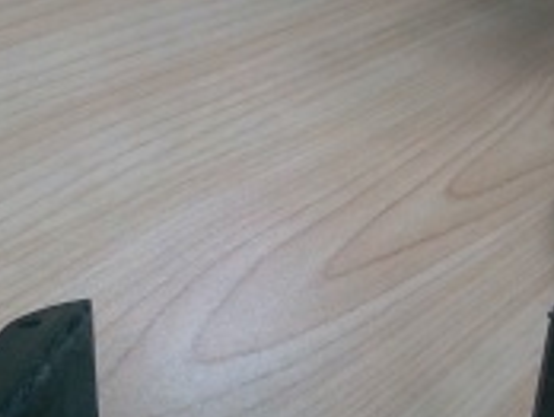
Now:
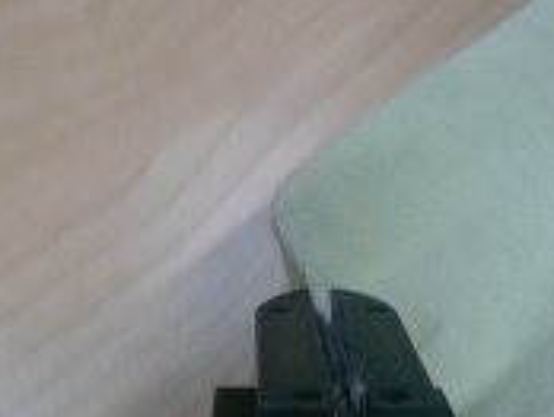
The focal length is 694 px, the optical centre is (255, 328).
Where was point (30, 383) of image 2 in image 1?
[193, 2]
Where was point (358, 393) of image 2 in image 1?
on the gripper
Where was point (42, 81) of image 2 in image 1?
out of view
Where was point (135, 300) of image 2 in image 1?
out of view
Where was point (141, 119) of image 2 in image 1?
out of view
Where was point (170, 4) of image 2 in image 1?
out of view
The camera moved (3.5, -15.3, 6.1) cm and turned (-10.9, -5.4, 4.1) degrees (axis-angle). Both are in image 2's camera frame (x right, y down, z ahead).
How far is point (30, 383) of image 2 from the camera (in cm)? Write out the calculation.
Match in image 1: (193, 2)
Lens distortion: small
Corrected for the turn = (193, 2) rotated by (10.9, 5.4, -4.1) degrees = (224, -171)
Disparity in y = -171 − 383 = -554 px
Pixels from centre = -171 − 328 = -499 px
Depth = (focal length × move down − pixels from centre × move ahead) / disparity = (694 × (-15.3) − (-499) × 6.1) / (-554) = (-10618.2 − (-3043.9)) / (-554) = -7574.3 / (-554) = 13.7 cm
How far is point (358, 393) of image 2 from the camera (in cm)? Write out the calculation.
Match in image 1: it moves with the camera, so can't triangulate
Depth ≈ 8.3 cm
